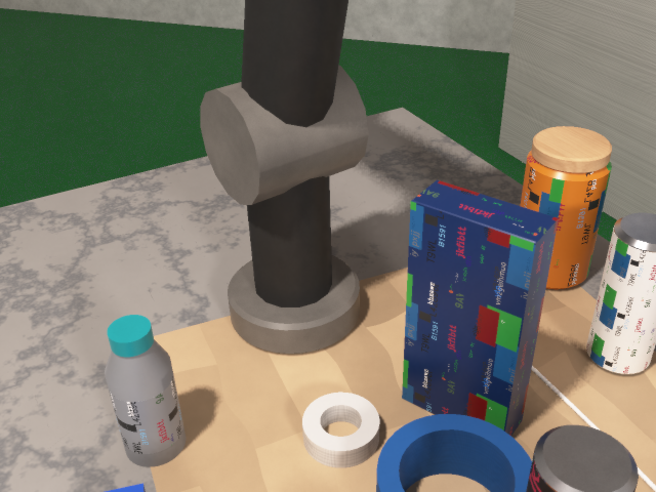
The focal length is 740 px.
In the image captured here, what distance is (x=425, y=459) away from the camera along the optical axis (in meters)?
0.531

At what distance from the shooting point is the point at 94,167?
100.00 inches

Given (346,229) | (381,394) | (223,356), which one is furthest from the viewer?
(346,229)

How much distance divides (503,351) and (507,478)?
8.6 cm

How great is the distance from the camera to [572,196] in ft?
2.155

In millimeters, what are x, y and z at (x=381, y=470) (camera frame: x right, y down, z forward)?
(36, 150, 490)

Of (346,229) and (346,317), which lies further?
(346,229)

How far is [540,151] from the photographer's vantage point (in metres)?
0.658

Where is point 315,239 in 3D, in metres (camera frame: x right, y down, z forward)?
(-0.011, -0.006, 0.624)

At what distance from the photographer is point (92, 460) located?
0.564 meters

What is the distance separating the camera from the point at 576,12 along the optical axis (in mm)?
2087

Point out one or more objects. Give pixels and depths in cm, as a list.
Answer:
- bottle (144, 393): 51.5 cm
- can (626, 299): 58.0 cm
- box (474, 302): 50.9 cm

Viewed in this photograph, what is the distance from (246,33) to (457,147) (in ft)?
1.700

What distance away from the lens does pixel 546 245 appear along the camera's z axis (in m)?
0.476

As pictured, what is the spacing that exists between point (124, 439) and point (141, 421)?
0.032 meters

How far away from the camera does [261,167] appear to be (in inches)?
21.30

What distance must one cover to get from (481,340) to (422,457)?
0.094m

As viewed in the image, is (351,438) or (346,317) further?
(346,317)
